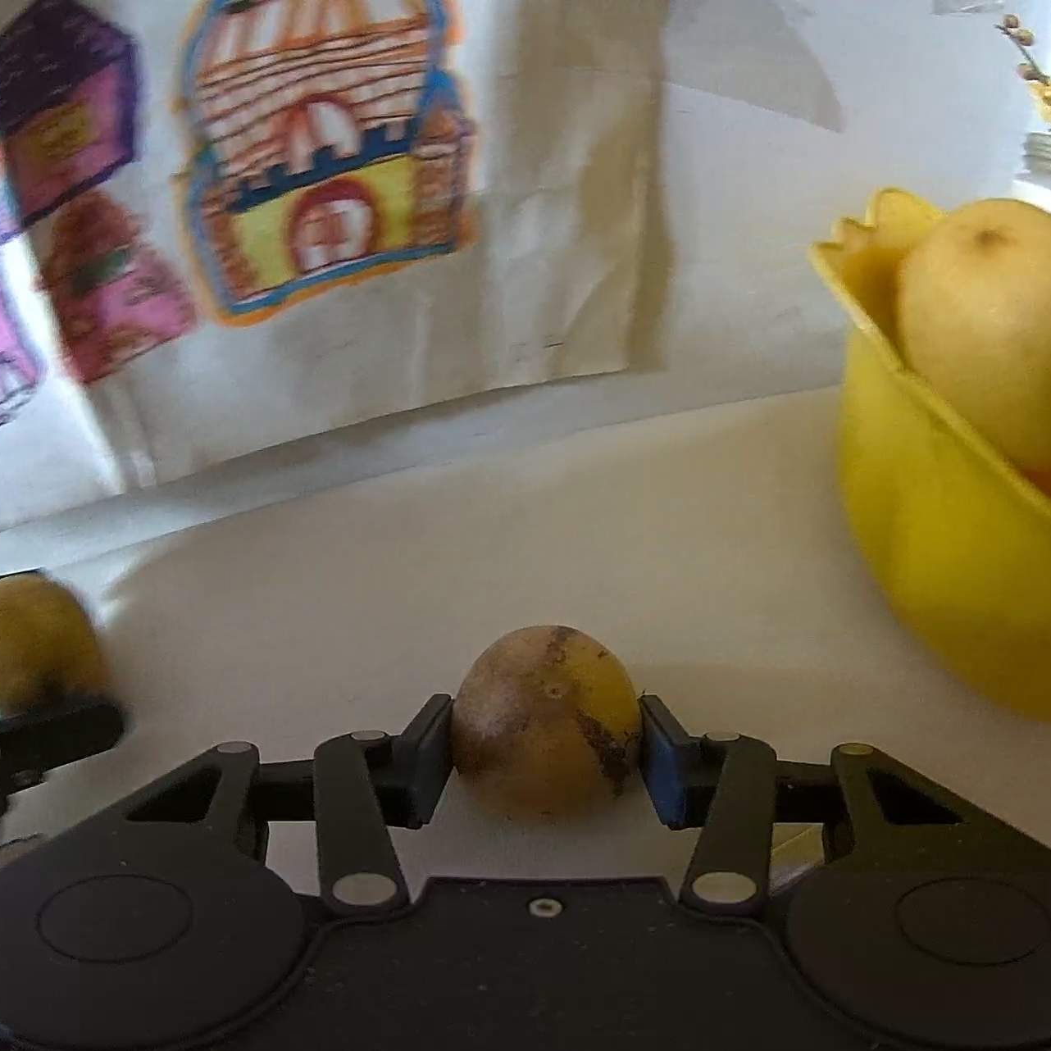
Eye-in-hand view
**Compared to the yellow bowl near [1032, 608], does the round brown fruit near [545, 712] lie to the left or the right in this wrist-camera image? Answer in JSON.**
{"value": "left"}

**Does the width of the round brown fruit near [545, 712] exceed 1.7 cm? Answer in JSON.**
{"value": true}

